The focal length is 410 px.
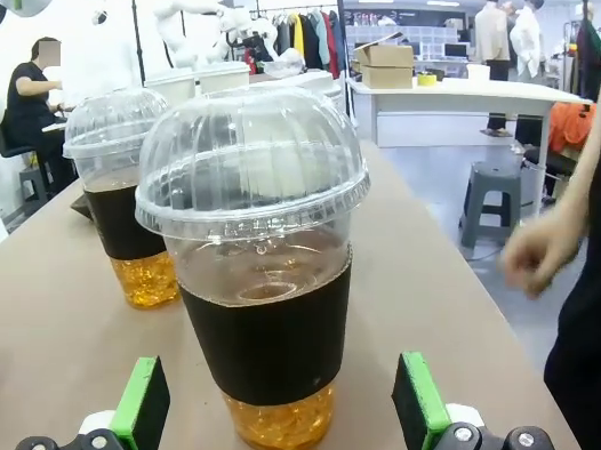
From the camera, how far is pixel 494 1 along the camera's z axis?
4014 millimetres

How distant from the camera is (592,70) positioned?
3080 millimetres

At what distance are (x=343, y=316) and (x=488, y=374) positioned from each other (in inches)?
5.32

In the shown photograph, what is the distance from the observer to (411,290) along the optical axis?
333mm

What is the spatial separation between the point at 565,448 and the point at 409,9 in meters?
5.669

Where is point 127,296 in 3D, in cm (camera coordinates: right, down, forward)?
(-15.0, 6.1, 33.4)

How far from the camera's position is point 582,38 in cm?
304.3

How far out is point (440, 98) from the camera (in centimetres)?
163.4

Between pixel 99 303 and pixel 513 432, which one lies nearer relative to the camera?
pixel 513 432

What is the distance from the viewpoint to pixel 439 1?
475.1cm

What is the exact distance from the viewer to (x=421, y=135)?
427.0 cm

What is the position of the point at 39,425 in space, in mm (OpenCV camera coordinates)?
(-172, 130, 211)

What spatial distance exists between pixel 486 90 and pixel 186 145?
1.887 meters

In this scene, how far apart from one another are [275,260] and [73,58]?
8.837ft

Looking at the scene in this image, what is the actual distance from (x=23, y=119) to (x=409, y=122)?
360.9 cm

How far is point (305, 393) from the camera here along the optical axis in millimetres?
173

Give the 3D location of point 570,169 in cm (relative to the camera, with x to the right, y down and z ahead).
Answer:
(162.3, -35.2, 210.5)

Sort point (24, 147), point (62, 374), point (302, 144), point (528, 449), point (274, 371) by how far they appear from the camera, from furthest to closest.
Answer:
1. point (24, 147)
2. point (62, 374)
3. point (274, 371)
4. point (302, 144)
5. point (528, 449)

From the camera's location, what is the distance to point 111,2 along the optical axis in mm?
2176

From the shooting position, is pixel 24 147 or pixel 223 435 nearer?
pixel 223 435

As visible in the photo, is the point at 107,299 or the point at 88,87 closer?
the point at 107,299

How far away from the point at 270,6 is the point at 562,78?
350.2 cm

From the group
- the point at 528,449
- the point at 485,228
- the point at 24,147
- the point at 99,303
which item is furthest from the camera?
the point at 24,147
